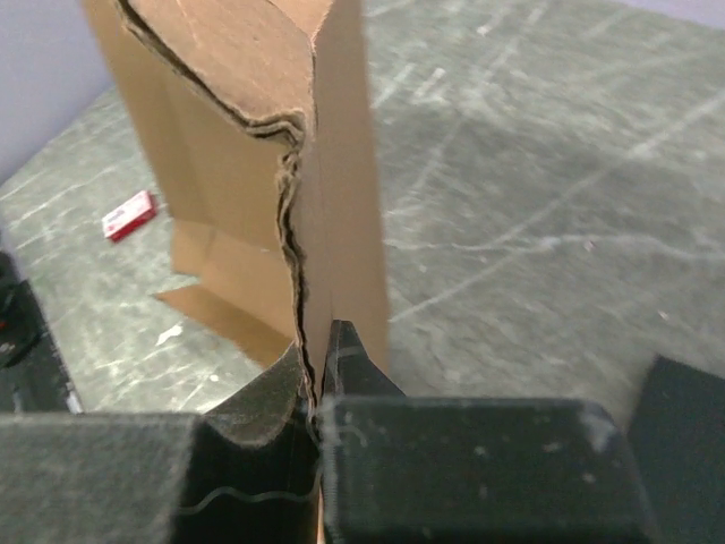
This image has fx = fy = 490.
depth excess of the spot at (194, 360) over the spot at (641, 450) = 17.9 cm
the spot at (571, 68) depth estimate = 50.0 cm
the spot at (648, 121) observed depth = 44.4 cm
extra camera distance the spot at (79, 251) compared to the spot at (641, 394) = 30.4 cm
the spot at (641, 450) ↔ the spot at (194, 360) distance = 39.0 cm
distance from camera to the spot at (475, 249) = 44.3 cm
